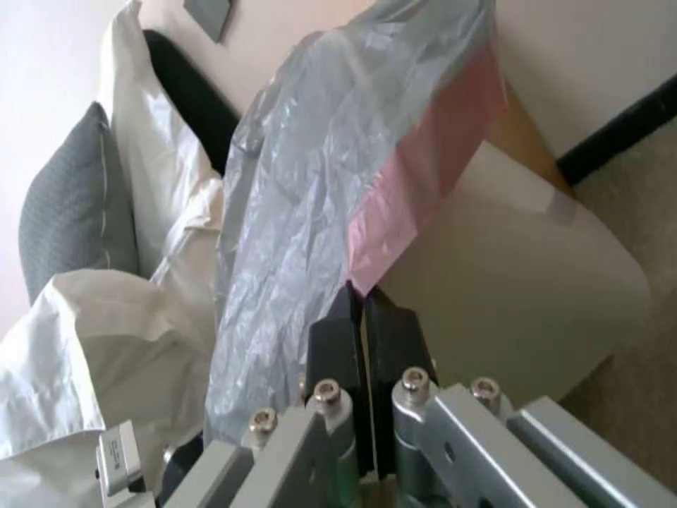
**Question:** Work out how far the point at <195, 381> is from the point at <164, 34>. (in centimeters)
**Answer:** about 64.3 centimeters

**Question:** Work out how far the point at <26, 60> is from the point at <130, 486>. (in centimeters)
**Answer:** about 115.9 centimeters

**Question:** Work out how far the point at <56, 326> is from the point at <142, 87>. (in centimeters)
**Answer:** about 53.8 centimeters

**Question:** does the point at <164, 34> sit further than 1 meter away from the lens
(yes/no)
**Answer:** no

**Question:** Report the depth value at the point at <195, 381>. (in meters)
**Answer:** about 0.510 meters

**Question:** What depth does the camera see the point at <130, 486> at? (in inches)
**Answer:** about 9.6 inches

